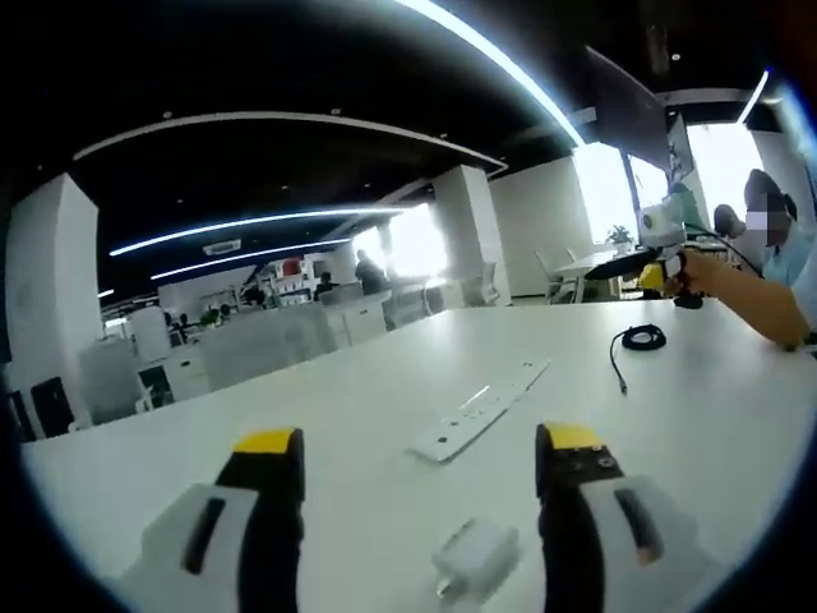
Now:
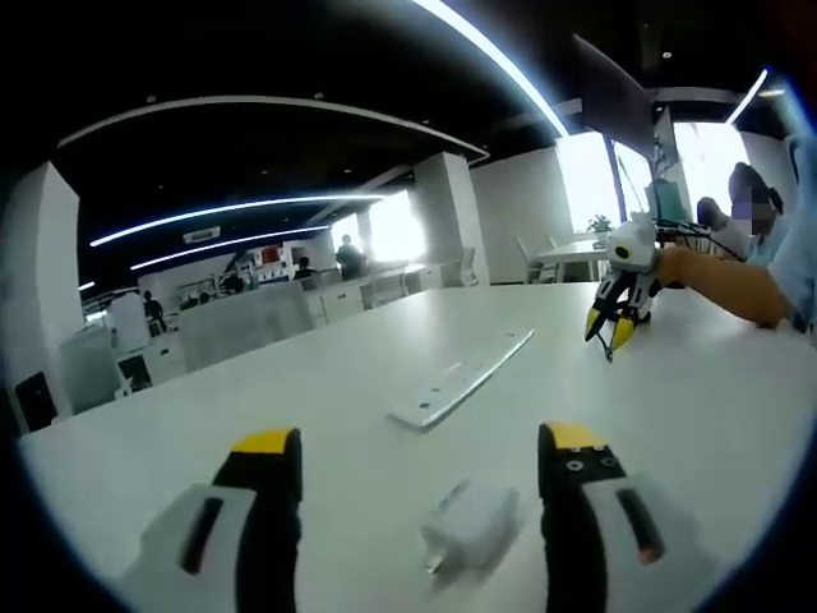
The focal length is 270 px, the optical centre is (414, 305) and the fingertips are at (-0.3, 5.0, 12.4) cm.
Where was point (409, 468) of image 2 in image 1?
[424, 501]
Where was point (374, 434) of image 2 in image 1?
[392, 468]
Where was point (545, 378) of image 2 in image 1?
[560, 412]
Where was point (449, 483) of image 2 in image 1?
[460, 520]
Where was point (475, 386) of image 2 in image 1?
[492, 420]
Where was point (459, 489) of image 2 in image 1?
[467, 526]
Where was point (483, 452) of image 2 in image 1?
[493, 488]
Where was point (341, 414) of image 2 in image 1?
[362, 445]
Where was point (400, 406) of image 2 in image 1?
[418, 440]
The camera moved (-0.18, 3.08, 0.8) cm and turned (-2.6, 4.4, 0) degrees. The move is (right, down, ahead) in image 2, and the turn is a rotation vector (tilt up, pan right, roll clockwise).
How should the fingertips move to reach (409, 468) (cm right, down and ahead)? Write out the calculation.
Match in image 1: (424, 501)
Lens distortion: too large to triangulate
Depth ≈ 18.8 cm
Right of the camera ≈ -0.4 cm
Down from the camera ≈ 13.0 cm
From the fingertips = (right, down, depth) - fingertips = (-0.4, 13.0, 18.8) - (-0.3, 5.0, 12.4) = (-0.1, 8.0, 6.4) cm
Would closing now pinch that exact spot? no
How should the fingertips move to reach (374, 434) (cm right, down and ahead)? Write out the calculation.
Match in image 1: (392, 468)
Lens distortion: too large to triangulate
Depth ≈ 24.0 cm
Right of the camera ≈ -3.9 cm
Down from the camera ≈ 12.6 cm
From the fingertips = (right, down, depth) - fingertips = (-3.9, 12.6, 24.0) - (-0.3, 5.0, 12.4) = (-3.6, 7.6, 11.6) cm
Would closing now pinch that exact spot? no
